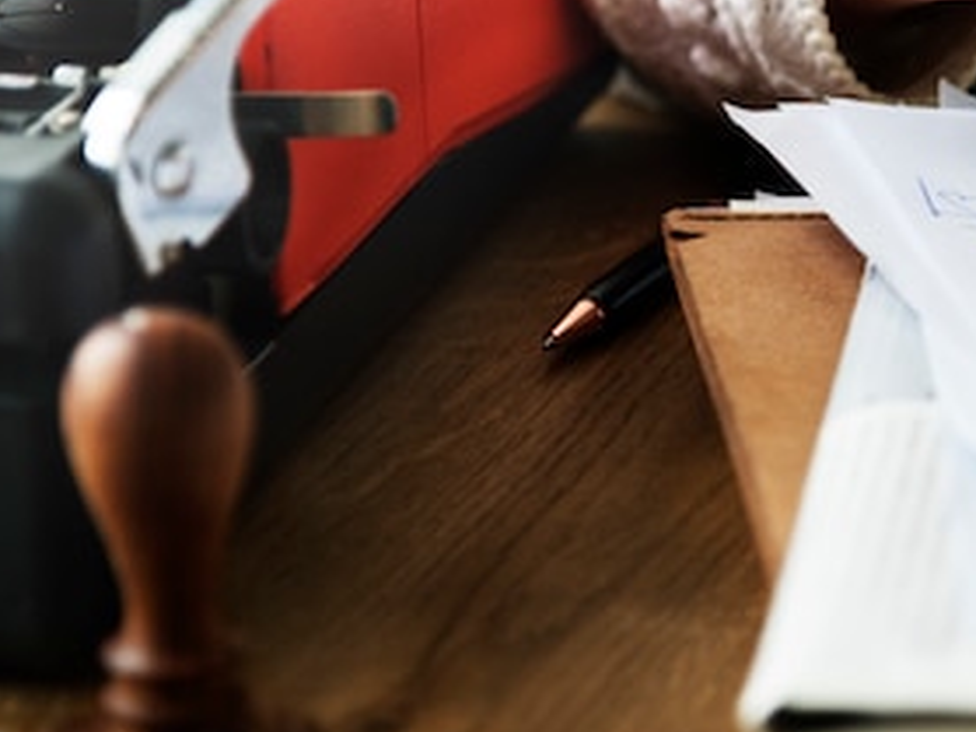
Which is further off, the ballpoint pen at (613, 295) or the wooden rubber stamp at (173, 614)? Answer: The ballpoint pen
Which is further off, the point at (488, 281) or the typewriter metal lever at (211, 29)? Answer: The point at (488, 281)
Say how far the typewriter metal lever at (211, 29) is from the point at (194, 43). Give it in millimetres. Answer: 7 mm
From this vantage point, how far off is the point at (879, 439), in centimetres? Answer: 64.7 cm
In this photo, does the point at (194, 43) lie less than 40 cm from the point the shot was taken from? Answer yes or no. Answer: No
